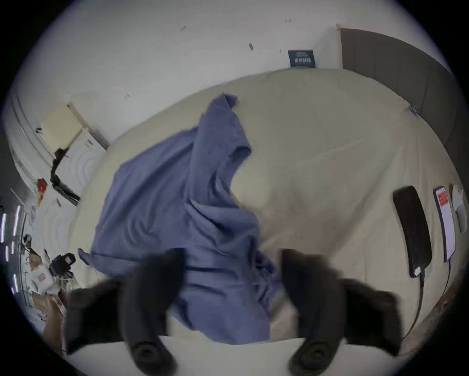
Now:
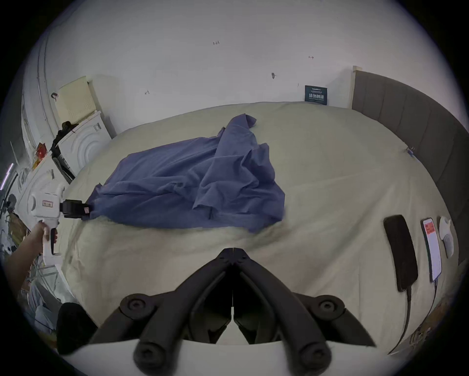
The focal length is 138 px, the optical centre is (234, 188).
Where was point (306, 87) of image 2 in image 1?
[290, 52]
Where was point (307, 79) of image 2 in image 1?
[289, 43]
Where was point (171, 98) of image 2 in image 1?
[151, 95]
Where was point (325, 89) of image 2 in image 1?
[311, 51]
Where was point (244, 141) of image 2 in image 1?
[224, 125]
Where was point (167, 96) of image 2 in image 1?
[147, 94]
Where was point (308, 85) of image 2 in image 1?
[292, 49]
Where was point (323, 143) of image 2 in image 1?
[315, 110]
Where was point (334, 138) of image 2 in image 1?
[328, 102]
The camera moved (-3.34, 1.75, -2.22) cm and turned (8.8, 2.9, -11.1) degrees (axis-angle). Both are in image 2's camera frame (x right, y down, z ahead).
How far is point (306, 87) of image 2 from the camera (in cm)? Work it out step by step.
In image 1: (290, 52)
Lens distortion: too large to triangulate
Estimated depth ≈ 68.1 cm
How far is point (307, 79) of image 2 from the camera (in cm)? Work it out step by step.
In image 1: (289, 43)
Lens distortion: too large to triangulate
Estimated depth ≈ 64.1 cm
